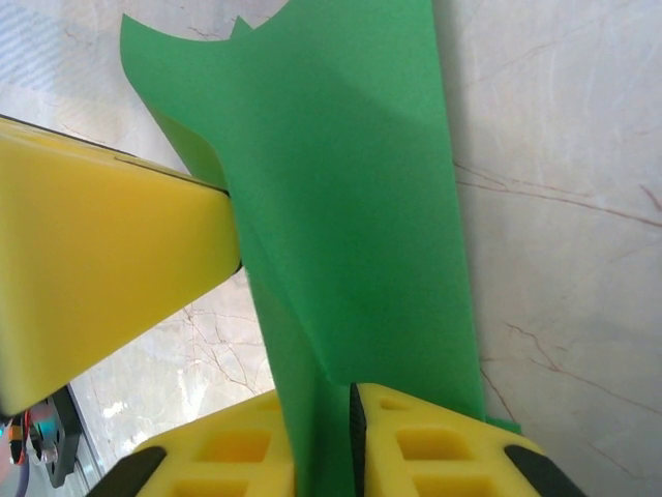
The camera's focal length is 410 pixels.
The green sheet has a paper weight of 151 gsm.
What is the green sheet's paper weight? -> The green sheet's paper weight is 151 gsm.
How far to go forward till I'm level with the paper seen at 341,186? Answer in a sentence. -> Along the tool axis, the paper seen at 341,186 sits beyond the tool tip by 2.4 cm.
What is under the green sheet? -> A pale, marble-patterned surface
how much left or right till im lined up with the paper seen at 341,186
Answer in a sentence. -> To be in line with the paper seen at 341,186, the fingertips should slide 0.2 cm to the right.
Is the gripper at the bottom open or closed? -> Closed, or nearly closed
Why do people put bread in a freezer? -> Freezing bread slows spoilage and keeps it usable for longer.
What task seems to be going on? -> Yellow grippers seem to be handling or folding a green sheet of paper.
